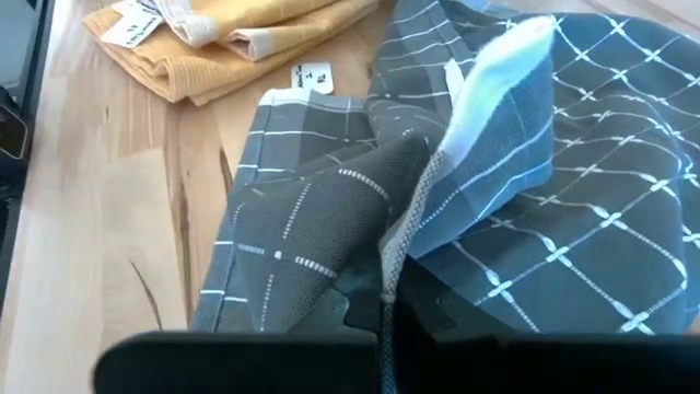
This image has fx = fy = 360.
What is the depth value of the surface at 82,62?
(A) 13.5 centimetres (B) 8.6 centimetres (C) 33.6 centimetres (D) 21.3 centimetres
C
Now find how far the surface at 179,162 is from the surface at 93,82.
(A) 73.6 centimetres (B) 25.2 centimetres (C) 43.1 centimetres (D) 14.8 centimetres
D
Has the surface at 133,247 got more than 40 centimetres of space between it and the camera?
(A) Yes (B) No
B
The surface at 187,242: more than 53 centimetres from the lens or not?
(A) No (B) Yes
A
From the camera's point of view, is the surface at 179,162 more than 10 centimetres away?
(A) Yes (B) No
A
